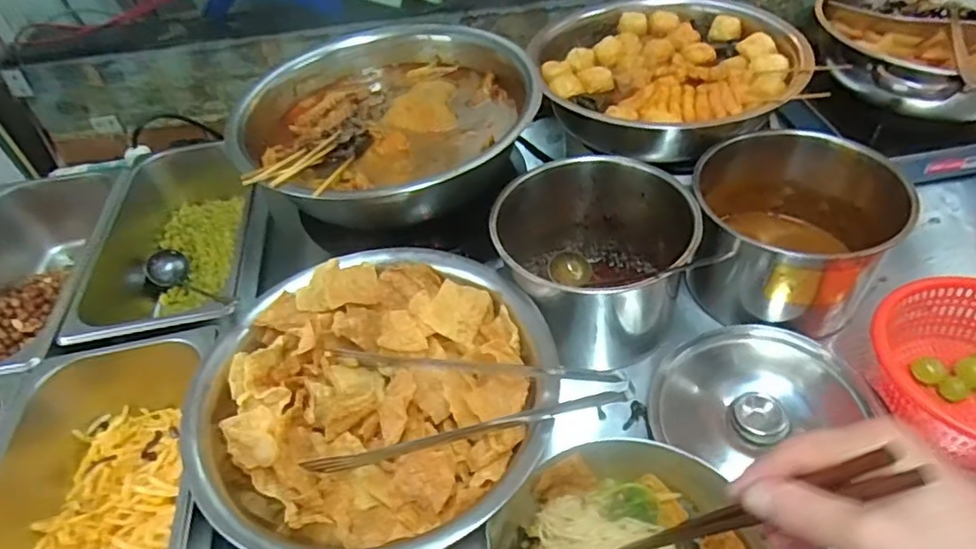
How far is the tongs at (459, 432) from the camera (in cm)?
52.4
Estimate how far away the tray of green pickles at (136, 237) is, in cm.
74.1
